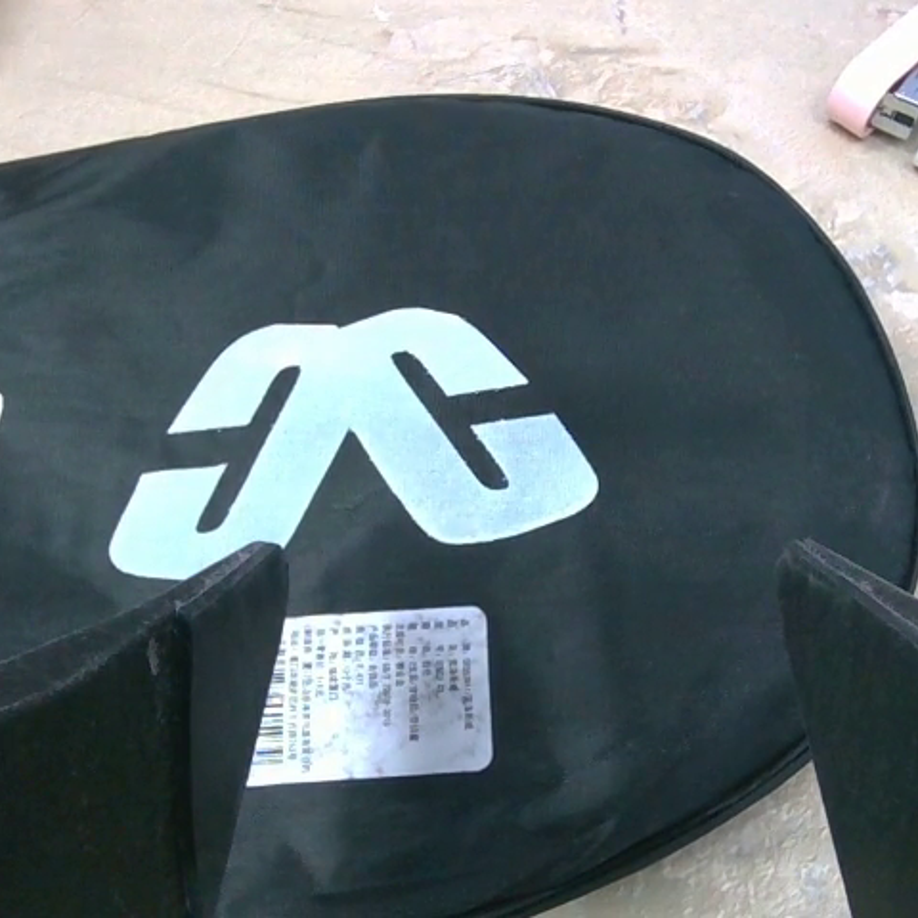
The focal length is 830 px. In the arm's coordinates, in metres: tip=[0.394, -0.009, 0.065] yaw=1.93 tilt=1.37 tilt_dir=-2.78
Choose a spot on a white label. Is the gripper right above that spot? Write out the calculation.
White label: at (375, 693)
Where the gripper would land: (530, 617)
Gap right in the image ≈ -0.033 m
Gap up in the image ≈ -0.016 m
Image right, in the arm's axes = (cos(yaw), sin(yaw)) = (cos(1.93), sin(1.93)) = (-0.352, 0.936)
Image up, in the arm's axes = (-sin(yaw), cos(yaw)) = (-0.936, -0.352)
Move = gap right × image right + gap up × image up = -0.033 × (-0.352, 0.936) + (-0.016) × (-0.936, -0.352) = (0.027, -0.025) m
Goal = tip + move = (0.394, -0.009) + (0.027, -0.025) = (0.421, -0.034) m
Length of the move = √(0.027² + (-0.025)²) = 0.037 m
Lined up (within 0.02 m)? 0.037 ≥ 0.02, so no
